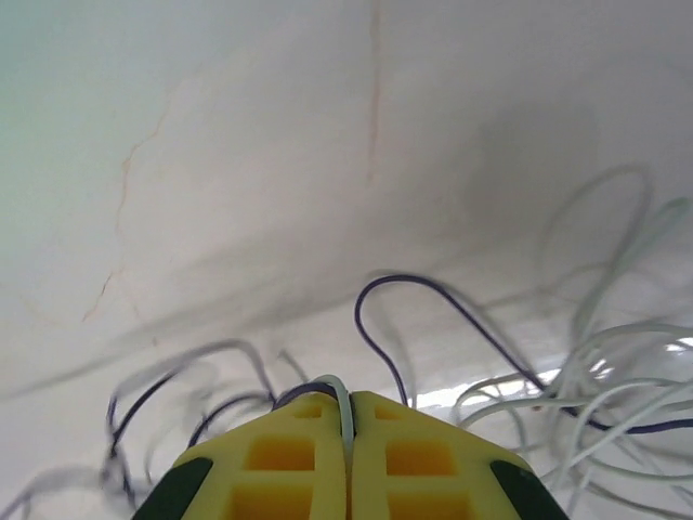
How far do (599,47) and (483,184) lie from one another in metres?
0.042

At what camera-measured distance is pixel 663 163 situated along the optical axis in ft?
0.336

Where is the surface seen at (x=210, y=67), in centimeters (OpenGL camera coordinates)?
(-4.5, 6.5, -14.3)

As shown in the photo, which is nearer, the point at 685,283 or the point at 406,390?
the point at 685,283

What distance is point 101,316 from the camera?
0.639ft

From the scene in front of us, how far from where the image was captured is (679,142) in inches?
3.95

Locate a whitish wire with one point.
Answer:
(342,392)

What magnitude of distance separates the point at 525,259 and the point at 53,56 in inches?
7.56

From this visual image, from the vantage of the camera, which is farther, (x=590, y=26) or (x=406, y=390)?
(x=406, y=390)

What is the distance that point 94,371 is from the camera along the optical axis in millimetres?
206

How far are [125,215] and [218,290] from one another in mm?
52

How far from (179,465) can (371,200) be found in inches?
3.62

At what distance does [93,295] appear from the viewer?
0.634 feet

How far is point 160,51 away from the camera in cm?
14.9

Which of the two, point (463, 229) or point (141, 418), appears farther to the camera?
point (141, 418)

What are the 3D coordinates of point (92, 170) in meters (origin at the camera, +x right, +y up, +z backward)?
(-0.104, 0.037, -0.175)

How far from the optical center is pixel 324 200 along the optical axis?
13.9cm

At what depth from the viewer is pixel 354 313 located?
144mm
